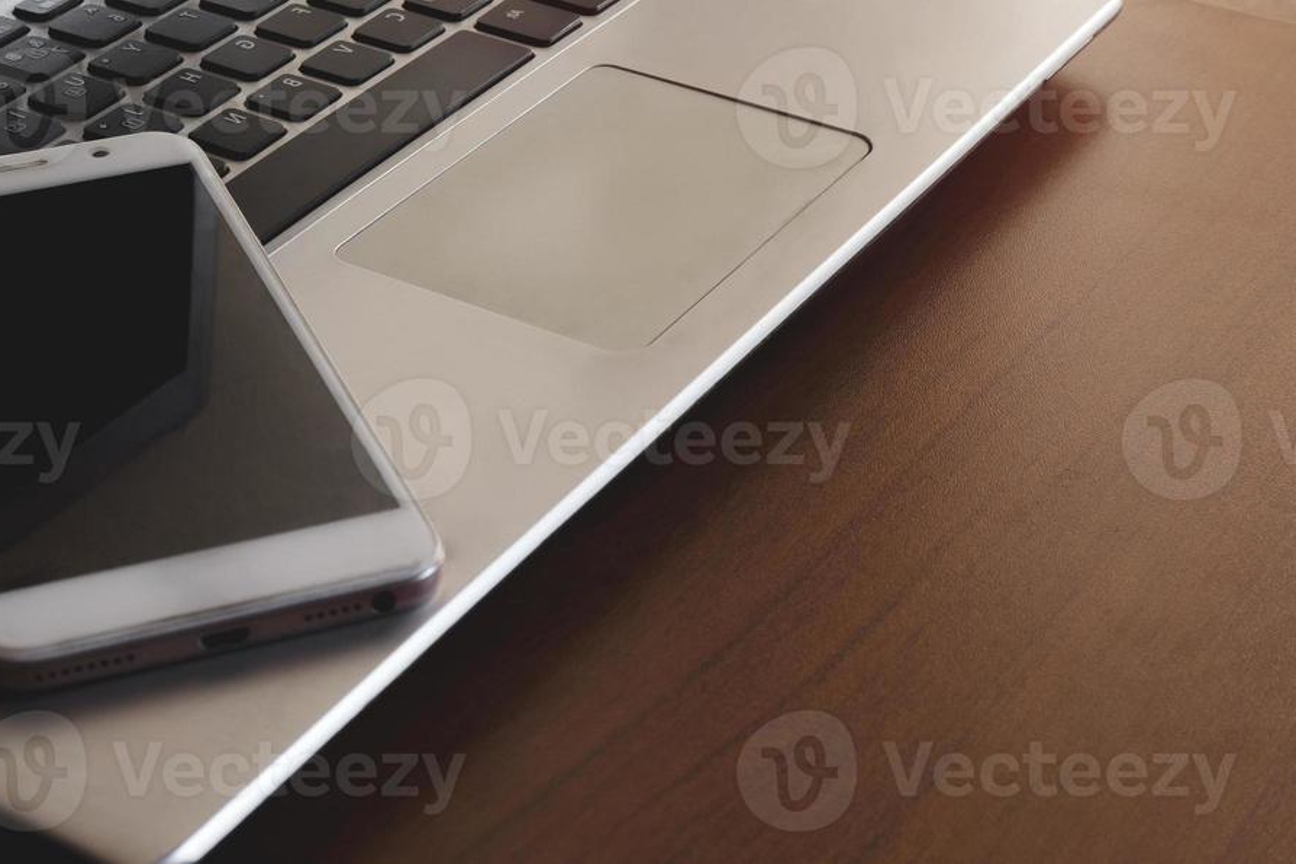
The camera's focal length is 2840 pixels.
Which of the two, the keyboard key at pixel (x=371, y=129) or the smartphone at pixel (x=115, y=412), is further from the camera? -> the keyboard key
